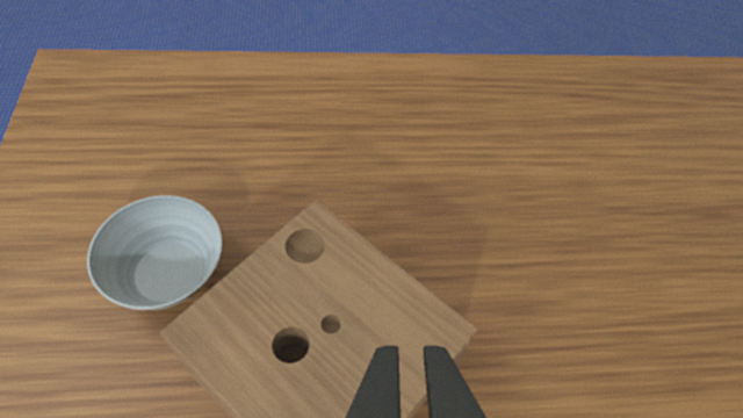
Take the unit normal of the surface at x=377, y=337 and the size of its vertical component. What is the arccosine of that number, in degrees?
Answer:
0°
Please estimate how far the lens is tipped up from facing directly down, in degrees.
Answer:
33°
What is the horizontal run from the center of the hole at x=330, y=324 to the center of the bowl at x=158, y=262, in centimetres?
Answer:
13 centimetres
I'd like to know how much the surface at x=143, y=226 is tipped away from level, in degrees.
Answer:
60°
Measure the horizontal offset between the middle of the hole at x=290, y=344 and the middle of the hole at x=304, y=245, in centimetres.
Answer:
6 centimetres
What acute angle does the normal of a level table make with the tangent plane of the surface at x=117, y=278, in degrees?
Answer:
32°
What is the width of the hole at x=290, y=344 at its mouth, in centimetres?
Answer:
2 centimetres
